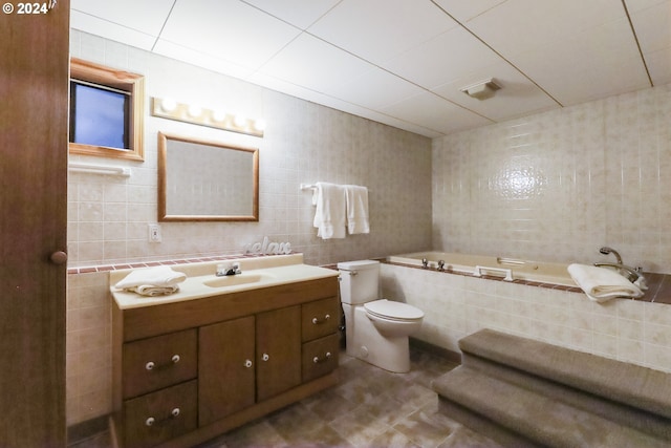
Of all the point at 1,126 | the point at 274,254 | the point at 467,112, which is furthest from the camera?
the point at 467,112

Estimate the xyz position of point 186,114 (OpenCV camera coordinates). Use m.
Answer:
(-1.01, -0.73, 2.03)

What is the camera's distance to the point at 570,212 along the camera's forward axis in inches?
112

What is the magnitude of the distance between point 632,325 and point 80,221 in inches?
123

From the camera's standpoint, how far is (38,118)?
3.09 ft

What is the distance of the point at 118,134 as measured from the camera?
5.98 ft

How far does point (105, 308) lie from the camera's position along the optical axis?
1.65 metres

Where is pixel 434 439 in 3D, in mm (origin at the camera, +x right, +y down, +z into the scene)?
(521, 1130, 1584)

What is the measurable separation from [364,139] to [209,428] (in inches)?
106

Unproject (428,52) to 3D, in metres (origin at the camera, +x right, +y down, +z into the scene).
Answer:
(0.59, -1.09, 1.92)

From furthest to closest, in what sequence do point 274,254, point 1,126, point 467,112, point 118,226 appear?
point 467,112 > point 274,254 > point 118,226 > point 1,126

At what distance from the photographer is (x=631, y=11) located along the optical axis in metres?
1.52

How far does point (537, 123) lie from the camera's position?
9.96 ft

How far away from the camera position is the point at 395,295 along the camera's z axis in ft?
9.62

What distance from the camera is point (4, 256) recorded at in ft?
2.97

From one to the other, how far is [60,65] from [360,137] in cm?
245

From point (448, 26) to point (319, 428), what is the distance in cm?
233

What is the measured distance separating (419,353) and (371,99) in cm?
226

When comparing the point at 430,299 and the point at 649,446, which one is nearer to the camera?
the point at 649,446

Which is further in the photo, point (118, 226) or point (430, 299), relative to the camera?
point (430, 299)

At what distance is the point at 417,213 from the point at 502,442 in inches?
98.8

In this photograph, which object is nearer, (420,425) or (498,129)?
(420,425)

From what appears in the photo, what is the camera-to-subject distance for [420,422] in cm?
172
